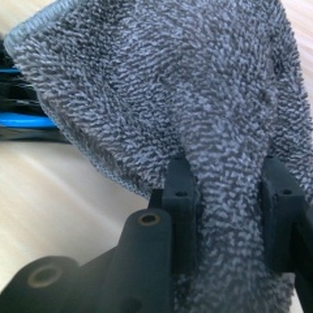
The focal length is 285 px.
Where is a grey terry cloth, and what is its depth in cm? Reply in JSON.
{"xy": [182, 91], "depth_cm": 10.7}
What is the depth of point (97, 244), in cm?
17.0
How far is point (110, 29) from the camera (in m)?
0.12
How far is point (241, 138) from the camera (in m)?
0.09
